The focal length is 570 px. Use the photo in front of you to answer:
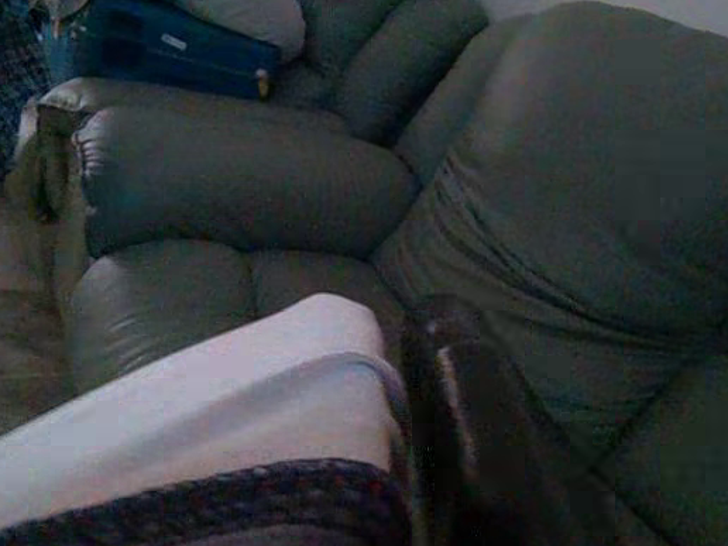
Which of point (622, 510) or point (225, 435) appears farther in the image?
point (622, 510)

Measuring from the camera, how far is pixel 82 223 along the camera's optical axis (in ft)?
2.259

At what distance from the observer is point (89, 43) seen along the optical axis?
0.914 m

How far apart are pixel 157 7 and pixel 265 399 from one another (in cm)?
104.7

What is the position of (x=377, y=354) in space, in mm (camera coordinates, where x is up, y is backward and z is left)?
(-11, -77, -2)

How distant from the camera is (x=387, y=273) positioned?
33.10 inches

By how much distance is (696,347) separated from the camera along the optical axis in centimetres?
66.2

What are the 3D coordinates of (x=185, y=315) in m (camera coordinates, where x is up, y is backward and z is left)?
(-0.047, -0.630, 0.200)

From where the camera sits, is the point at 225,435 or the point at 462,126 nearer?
the point at 225,435

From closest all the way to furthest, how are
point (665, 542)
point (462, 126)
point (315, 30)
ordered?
point (665, 542), point (462, 126), point (315, 30)

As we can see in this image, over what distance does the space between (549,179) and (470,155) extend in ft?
0.436

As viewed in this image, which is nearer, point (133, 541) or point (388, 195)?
point (133, 541)

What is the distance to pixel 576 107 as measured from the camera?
0.733 metres

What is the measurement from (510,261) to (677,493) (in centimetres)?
31.4

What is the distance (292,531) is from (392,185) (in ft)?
2.879

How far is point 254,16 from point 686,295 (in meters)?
0.845

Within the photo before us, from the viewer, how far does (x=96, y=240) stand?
0.697 meters

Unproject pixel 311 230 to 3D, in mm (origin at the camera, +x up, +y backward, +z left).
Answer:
(63, -849, 80)

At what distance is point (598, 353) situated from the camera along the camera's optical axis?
2.241 ft

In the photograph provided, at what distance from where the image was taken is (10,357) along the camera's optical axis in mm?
1009

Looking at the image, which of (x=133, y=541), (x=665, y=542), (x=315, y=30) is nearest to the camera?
(x=133, y=541)

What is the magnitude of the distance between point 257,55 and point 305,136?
0.988ft

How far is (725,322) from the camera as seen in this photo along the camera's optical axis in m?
0.652
